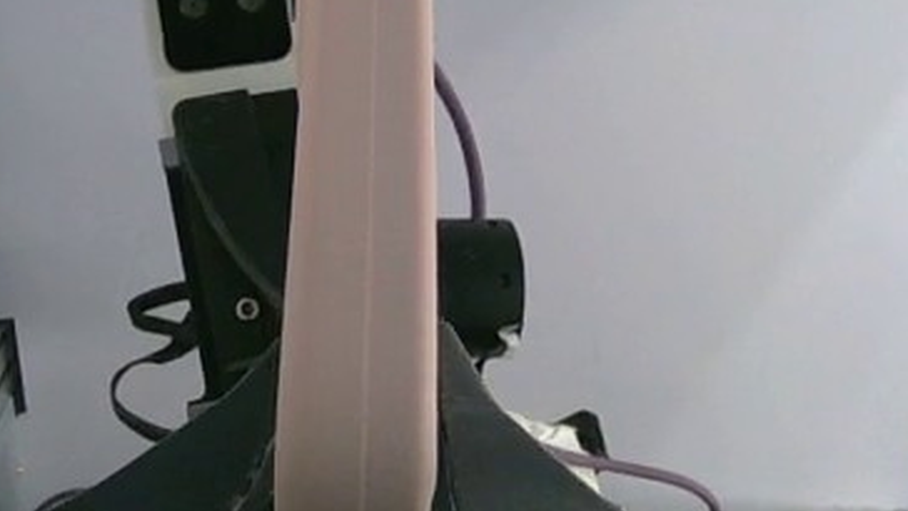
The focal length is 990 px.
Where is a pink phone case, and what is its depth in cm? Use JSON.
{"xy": [355, 405], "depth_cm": 8.0}
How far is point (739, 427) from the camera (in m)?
1.01
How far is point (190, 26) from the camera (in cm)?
30.5
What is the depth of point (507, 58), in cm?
84.5
